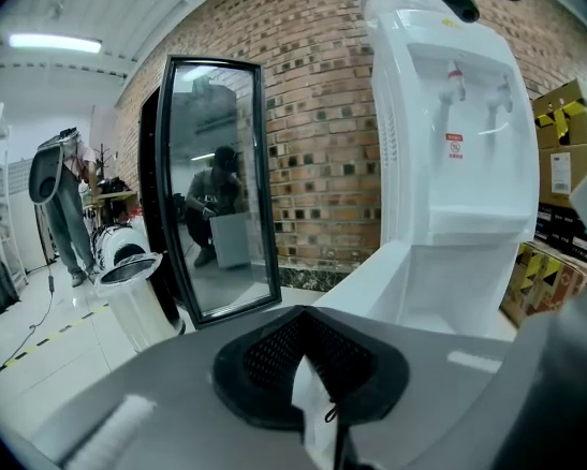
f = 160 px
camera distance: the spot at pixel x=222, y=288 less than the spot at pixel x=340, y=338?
No.
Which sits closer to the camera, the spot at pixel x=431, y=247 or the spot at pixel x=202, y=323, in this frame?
The spot at pixel x=431, y=247.
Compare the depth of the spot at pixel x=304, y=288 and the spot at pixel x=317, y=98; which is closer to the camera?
The spot at pixel x=317, y=98.
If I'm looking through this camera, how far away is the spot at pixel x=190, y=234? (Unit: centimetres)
50.2 centimetres.
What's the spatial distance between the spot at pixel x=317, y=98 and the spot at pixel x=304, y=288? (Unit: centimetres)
89.8 centimetres.
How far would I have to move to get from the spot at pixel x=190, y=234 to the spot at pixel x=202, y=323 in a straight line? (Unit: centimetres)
34.9 centimetres.
